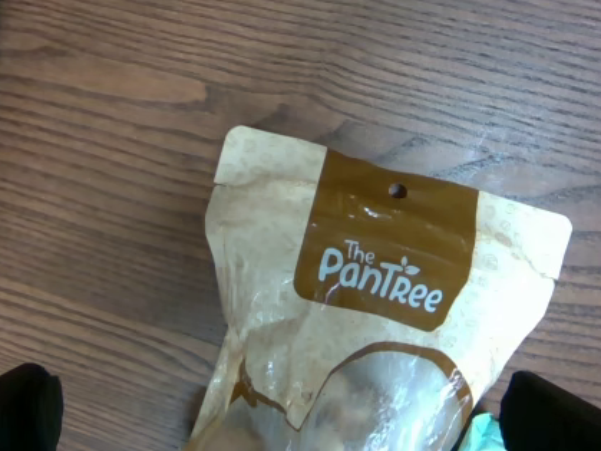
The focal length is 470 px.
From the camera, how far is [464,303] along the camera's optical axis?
19.7 cm

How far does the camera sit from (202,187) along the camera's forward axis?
223mm

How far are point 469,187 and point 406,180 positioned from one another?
3.0cm

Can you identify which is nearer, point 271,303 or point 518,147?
point 271,303

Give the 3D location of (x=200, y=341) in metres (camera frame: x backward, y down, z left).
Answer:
(-0.232, 0.058, 0.051)

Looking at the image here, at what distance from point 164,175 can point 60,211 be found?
0.192ft

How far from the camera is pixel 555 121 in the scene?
20.7cm

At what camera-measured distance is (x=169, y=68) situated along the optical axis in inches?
8.58

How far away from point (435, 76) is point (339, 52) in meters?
0.044

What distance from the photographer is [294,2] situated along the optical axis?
8.28 inches

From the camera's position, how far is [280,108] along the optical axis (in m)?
0.216

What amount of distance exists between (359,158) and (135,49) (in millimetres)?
118

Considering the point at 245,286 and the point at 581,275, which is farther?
the point at 581,275

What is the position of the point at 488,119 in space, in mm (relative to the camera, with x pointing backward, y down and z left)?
(-209, -46, -82)

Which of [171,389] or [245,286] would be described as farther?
[171,389]

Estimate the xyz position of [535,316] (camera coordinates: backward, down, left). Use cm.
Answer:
(-20.9, 4.0, -10.3)

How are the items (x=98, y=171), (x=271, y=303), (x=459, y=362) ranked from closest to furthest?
(x=271, y=303) < (x=459, y=362) < (x=98, y=171)

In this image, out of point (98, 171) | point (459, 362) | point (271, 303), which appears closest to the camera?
point (271, 303)

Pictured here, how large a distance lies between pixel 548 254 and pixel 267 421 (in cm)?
14.0

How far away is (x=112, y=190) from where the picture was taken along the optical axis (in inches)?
8.93

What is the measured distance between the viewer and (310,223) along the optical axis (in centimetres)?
18.8

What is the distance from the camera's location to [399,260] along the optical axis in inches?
7.37

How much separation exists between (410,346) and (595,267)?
0.092 m
